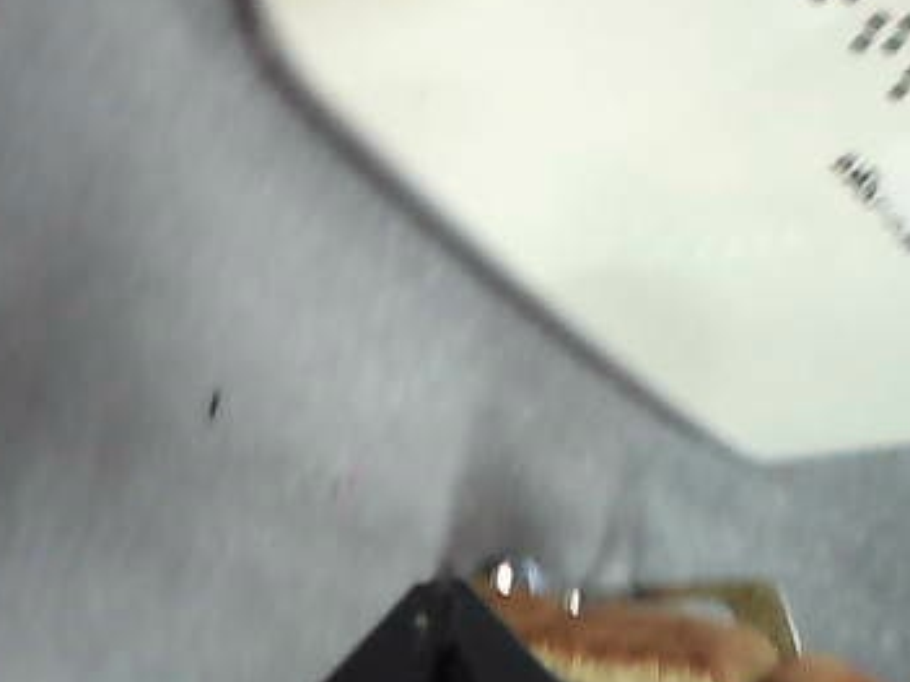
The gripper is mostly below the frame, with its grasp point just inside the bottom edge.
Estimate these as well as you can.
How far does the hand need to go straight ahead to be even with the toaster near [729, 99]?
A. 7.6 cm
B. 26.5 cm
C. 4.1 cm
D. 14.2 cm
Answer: D
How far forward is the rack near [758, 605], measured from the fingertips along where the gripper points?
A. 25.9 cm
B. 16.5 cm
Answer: B
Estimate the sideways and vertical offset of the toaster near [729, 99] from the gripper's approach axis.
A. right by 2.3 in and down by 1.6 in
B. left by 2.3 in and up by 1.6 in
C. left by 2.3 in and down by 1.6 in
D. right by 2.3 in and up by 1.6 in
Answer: D
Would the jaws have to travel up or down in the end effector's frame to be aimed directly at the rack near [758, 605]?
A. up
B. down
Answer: B
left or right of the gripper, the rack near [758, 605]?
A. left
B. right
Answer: B
